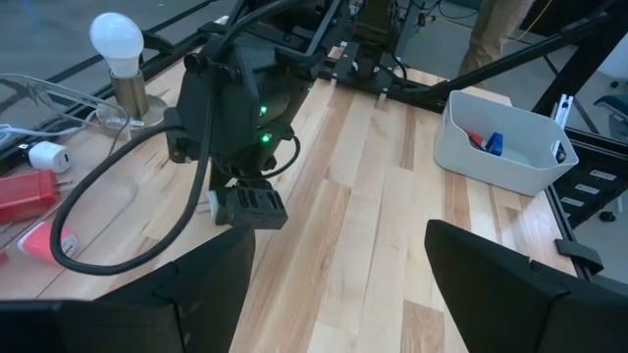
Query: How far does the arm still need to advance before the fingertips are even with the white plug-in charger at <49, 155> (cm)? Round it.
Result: ~26 centimeters
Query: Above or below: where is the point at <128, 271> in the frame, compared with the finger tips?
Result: below
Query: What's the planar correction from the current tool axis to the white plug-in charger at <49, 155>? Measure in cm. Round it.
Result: left: 33 centimeters and down: 4 centimeters
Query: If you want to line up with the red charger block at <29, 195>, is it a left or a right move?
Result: left
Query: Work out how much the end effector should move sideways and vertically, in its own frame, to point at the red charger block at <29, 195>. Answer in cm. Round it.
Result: left: 32 centimeters and down: 7 centimeters
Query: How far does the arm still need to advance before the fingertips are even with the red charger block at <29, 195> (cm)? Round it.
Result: ~21 centimeters
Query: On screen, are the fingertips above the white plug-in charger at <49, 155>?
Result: no
